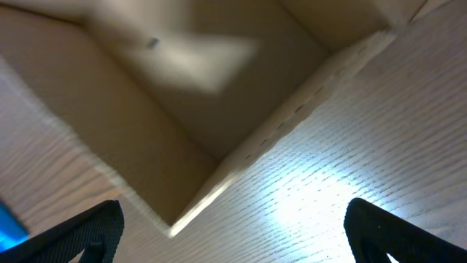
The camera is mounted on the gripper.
Prompt: Which way and how far, horizontally and vertically, to line the fingers up with the blue package? Answer in a sentence.
Response: Move the gripper 268 millimetres to the left and 164 millimetres down.

Prompt: Forward distance along the gripper's axis, fingertips to the blue package? Tell me briefly.
Response: Roughly 136 millimetres.

